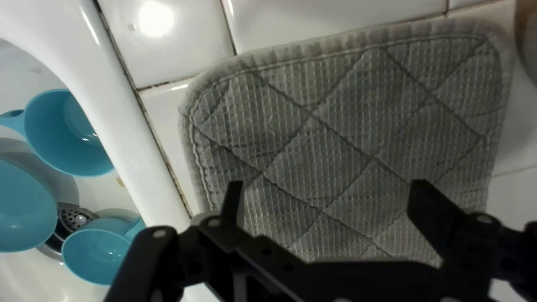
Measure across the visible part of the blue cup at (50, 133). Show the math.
Physical size ≈ 8.4 cm
Opposite edges: (31, 100), (74, 175)
Size in the image = √((74 − 31)² + (175 − 100)²) = 86 px
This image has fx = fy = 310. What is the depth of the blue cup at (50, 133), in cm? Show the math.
Distance = focal length × physical size / size in the image = 310 × 8.4 / 86 = 30.3 cm
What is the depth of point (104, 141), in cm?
17.5
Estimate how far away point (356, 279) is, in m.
0.087
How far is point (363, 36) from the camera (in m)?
0.151
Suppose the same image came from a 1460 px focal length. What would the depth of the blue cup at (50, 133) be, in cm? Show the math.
Distance = focal length × physical size / size in the image = 1460 × 8.4 / 86 = 142.6 cm
